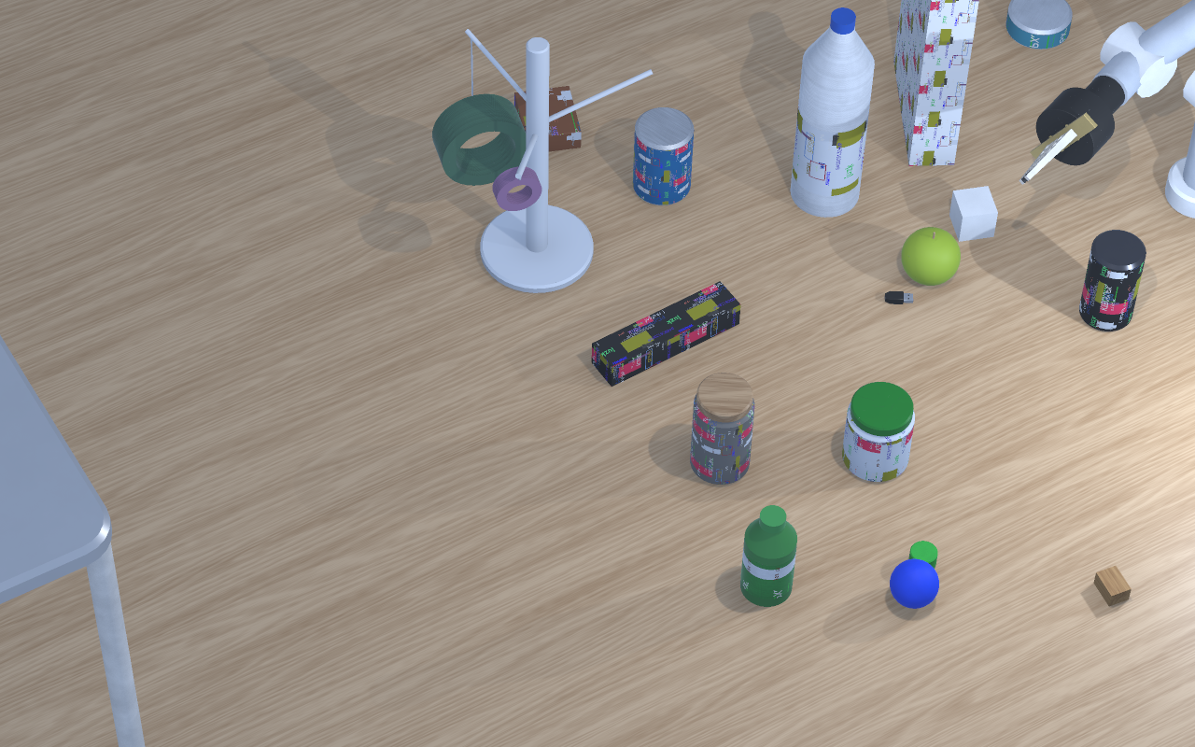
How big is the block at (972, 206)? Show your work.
True span ≈ 6.2 cm
Opposite edges: (970, 189), (977, 238)
Span in the image = √((977 - 970)² + (238 - 189)²) = 49 px
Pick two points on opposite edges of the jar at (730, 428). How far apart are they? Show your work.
True span ≈ 6.9 cm
Opposite edges: (692, 426), (751, 430)
Span in the image = √((751 - 692)² + (430 - 426)²) = 59 px
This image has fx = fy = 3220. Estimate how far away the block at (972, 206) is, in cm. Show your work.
Distance = focal length · true span / span in the image = 3220 · 6.2 / 49 = 407.4 cm
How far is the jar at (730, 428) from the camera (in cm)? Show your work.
Distance = focal length · true span / span in the image = 3220 · 6.9 / 59 = 376.6 cm
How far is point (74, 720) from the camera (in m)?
3.58
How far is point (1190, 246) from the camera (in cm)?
405.9
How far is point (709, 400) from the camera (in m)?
3.72
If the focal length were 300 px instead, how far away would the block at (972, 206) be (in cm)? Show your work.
Distance = focal length · true span / span in the image = 300 · 6.2 / 49 = 38.0 cm
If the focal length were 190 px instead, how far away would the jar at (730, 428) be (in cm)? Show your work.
Distance = focal length · true span / span in the image = 190 · 6.9 / 59 = 22.2 cm
